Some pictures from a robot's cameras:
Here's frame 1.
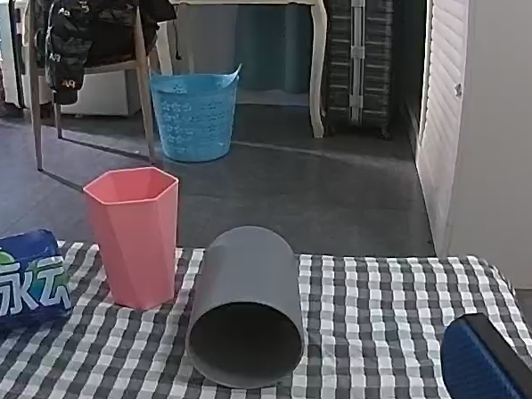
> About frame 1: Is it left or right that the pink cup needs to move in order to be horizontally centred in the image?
right
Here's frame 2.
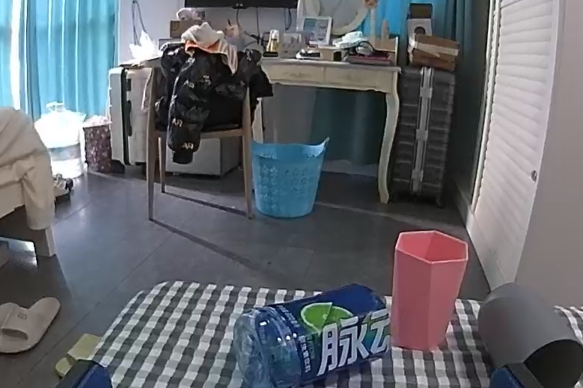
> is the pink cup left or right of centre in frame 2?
right
